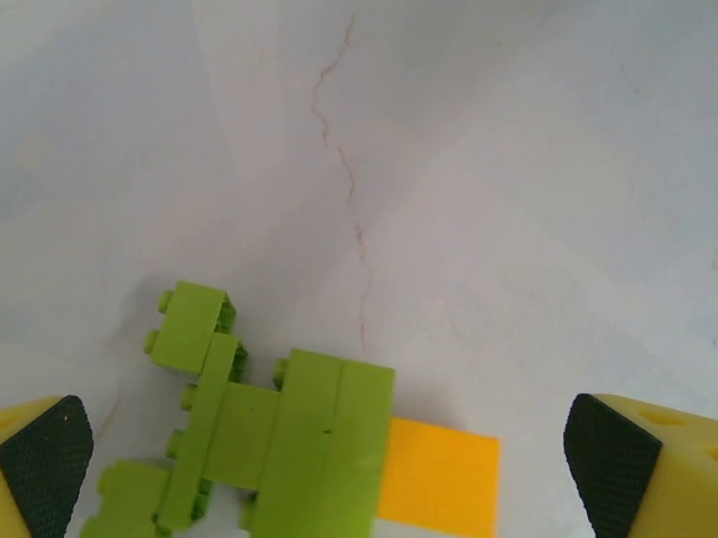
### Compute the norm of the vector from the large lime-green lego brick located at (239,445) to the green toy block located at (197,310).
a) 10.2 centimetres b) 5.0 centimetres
b

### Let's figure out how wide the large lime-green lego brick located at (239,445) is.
1.9 centimetres

